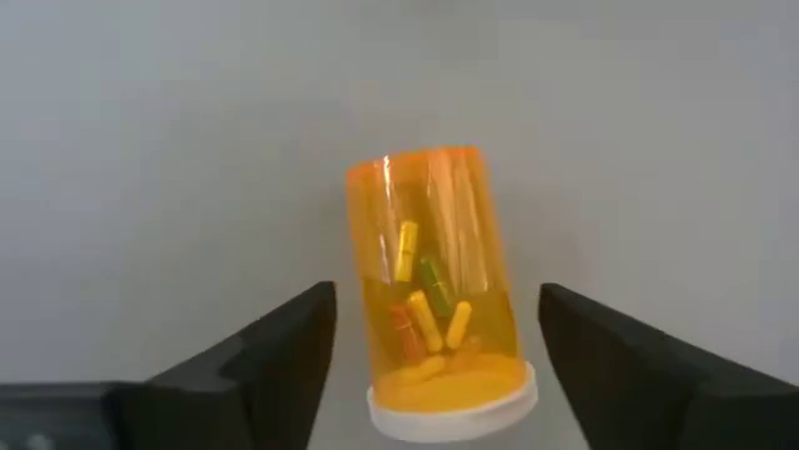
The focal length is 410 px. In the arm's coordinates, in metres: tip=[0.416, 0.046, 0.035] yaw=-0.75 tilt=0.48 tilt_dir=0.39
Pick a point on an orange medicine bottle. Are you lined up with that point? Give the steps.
Orange medicine bottle: at (436, 300)
Going straight down, the gripper lands at: (440, 299)
Gap right in the picture: about -0.006 m
Gap up in the picture: about 0.002 m
Picture right, in the arm's axes = (cos(yaw), sin(yaw)) = (cos(-0.75), sin(-0.75)) = (0.732, -0.682)
Picture up, in the arm's axes = (-sin(yaw), cos(yaw)) = (0.682, 0.732)
Move = gap right * picture right + gap up * picture up = -0.006 * (0.732, -0.682) + 0.002 * (0.682, 0.732) = (-0.003, 0.006) m
Goal = tip + move = (0.416, 0.046) + (-0.003, 0.006) = (0.413, 0.052) m
Length of the move = sqrt((-0.003)^2 + 0.006^2) = 0.007 m
Lined up (within 0.02 m)? 0.007 < 0.02, so yes
